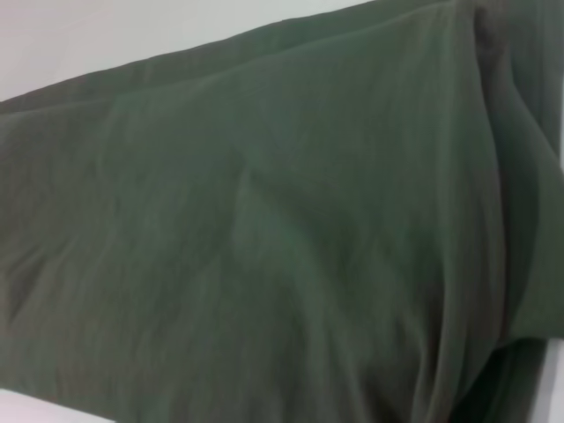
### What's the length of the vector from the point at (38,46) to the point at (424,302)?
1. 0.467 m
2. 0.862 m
1.

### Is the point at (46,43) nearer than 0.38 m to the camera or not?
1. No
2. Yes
1.

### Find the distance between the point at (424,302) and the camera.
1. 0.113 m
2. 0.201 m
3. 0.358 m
2.

